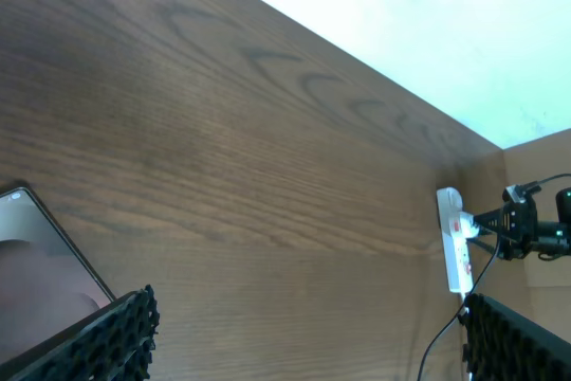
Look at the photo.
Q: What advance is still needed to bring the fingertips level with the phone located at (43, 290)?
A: 12.5 centimeters
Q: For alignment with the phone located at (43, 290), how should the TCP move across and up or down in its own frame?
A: left: 20.6 centimeters / down: 10.7 centimeters
